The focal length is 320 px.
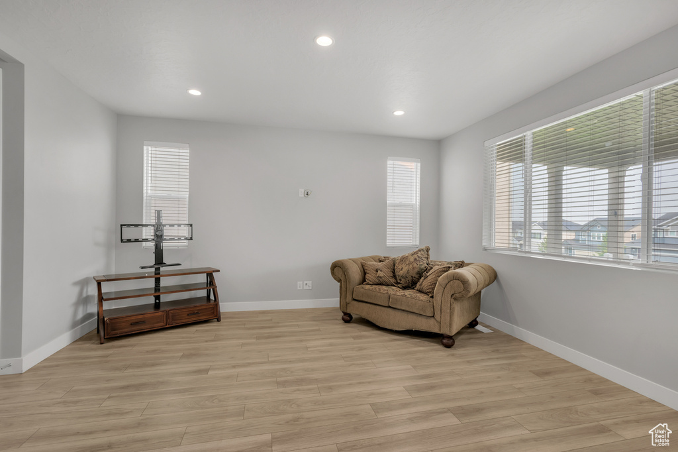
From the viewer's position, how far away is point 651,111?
7.68 feet

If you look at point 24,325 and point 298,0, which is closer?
point 298,0

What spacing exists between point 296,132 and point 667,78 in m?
3.81

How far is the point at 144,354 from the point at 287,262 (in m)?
2.08

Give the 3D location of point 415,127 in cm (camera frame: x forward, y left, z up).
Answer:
(446, -108, 139)

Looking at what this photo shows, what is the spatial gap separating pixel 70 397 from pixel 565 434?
10.4 feet

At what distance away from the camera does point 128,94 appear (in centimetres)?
343

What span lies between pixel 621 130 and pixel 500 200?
143cm

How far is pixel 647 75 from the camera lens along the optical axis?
2.35 m

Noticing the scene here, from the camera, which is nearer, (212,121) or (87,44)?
(87,44)

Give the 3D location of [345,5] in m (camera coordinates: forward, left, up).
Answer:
(2.00, -0.04, 1.39)

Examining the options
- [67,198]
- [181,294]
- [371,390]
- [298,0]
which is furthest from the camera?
[181,294]

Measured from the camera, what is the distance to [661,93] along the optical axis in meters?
2.29

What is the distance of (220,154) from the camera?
14.4 ft

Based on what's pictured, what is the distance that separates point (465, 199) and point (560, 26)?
8.19 ft

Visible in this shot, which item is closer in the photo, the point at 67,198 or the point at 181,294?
the point at 67,198

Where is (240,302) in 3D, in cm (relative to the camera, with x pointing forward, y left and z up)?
(443, 139, -107)

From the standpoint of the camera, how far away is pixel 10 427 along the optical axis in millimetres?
1832

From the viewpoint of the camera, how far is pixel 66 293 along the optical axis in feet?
10.2

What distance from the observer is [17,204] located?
2.53 m

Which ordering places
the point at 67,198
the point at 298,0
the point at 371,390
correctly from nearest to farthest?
the point at 298,0
the point at 371,390
the point at 67,198

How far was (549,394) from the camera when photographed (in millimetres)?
2295

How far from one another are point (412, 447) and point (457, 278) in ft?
5.75
